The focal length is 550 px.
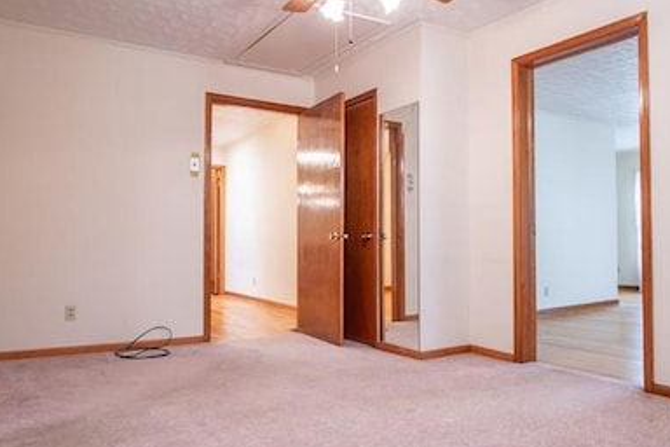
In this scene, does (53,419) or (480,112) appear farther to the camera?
(480,112)

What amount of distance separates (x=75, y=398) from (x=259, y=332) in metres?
2.21

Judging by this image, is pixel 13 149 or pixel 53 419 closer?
pixel 53 419

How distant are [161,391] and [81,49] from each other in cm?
278

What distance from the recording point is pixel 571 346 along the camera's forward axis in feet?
13.8

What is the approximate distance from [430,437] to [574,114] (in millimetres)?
5206

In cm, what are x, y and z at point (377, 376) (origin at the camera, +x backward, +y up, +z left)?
(-336, -94, -27)

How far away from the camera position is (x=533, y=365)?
3.55 m

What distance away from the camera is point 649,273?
9.33ft

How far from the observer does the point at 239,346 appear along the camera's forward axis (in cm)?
446

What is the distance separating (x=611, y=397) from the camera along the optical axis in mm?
2772

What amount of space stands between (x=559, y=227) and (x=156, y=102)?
177 inches

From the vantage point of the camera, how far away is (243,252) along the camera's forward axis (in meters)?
8.19

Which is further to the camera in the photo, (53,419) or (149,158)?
(149,158)

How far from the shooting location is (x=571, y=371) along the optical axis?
11.1 feet

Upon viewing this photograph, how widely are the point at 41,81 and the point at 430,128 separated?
290 cm

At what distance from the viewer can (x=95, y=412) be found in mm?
2757

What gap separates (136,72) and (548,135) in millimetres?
4378

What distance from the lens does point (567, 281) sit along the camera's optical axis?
630cm

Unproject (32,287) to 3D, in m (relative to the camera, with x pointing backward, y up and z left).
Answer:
(-4.22, -0.47, 2.18)

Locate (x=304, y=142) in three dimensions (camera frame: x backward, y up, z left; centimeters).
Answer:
(-516, 75, 26)
